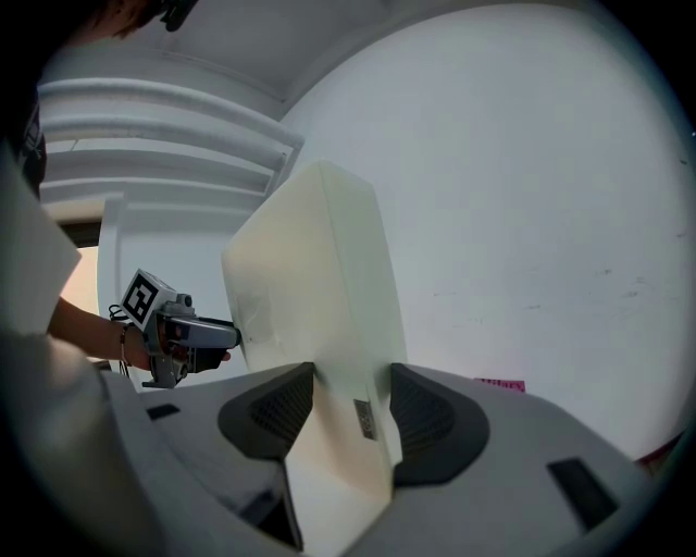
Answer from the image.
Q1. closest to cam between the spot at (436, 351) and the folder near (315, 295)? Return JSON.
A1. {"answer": "folder near (315, 295)"}

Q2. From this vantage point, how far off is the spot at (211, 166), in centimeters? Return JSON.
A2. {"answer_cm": 74.0}

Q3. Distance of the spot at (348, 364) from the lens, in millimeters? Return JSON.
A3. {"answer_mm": 83}

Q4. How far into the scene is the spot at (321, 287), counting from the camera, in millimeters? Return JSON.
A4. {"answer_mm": 86}

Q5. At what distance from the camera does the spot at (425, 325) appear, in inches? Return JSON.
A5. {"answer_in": 19.8}

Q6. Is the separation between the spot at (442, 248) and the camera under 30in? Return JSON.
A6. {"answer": true}

